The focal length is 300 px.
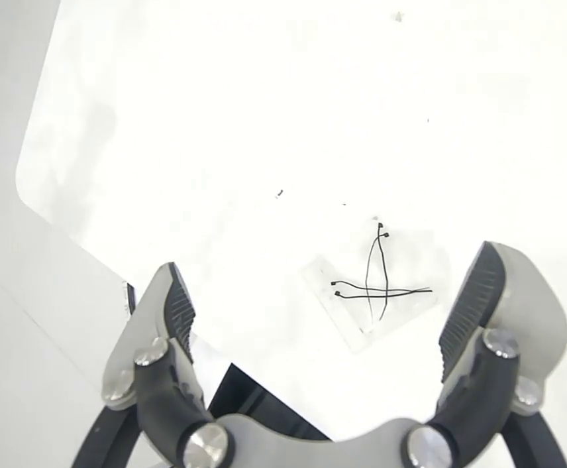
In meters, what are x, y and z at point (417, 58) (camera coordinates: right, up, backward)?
(0.128, 0.165, -0.267)

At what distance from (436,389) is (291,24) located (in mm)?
404

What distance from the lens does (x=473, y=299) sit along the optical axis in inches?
3.40

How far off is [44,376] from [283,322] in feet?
6.59

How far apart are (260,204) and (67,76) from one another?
389mm

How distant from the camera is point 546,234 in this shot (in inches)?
8.56

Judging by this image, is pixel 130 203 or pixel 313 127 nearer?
pixel 313 127

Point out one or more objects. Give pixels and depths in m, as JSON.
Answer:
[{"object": "white table", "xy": [270, 79], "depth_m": 0.341}]

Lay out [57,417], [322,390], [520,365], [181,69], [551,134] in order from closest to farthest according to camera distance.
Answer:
[520,365]
[551,134]
[322,390]
[181,69]
[57,417]

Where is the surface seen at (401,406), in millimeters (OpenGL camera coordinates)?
(117, -170, -271)

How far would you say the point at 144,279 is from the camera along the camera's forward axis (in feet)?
1.39

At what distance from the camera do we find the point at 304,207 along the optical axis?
0.32 m

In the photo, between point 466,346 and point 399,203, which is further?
point 399,203

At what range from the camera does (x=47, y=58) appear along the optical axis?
1.709 ft

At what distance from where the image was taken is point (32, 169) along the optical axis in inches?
21.15

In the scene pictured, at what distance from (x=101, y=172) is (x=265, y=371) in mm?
362

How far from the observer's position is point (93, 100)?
0.47 m

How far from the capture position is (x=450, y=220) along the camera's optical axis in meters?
0.25
